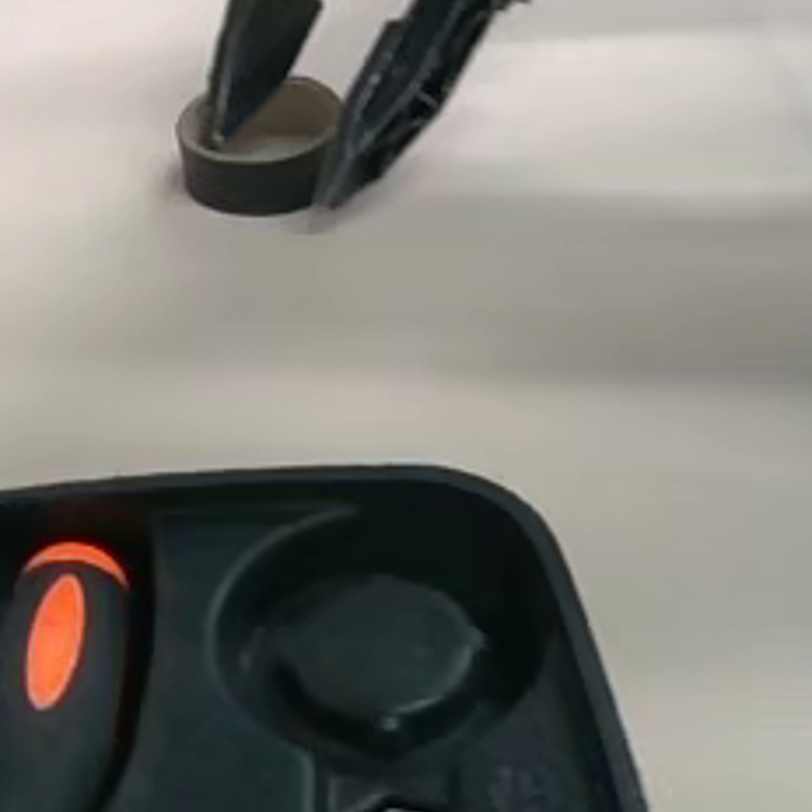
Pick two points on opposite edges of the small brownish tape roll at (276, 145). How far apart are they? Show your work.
Actual size ≈ 4.3 cm
Edge pixels: (178, 156), (335, 139)
Apparent size = sqrt((335 - 178)^2 + (156 - 139)^2) = 158 px
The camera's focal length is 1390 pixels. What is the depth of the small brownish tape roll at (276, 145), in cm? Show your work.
Depth = focal length * actual size / apparent size = 1390 * 4.3 / 158 = 37.8 cm
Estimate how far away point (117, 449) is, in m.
0.310
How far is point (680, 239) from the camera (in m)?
0.349
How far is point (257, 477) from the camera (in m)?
0.254
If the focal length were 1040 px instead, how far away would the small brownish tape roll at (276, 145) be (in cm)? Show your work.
Depth = focal length * actual size / apparent size = 1040 * 4.3 / 158 = 28.3 cm
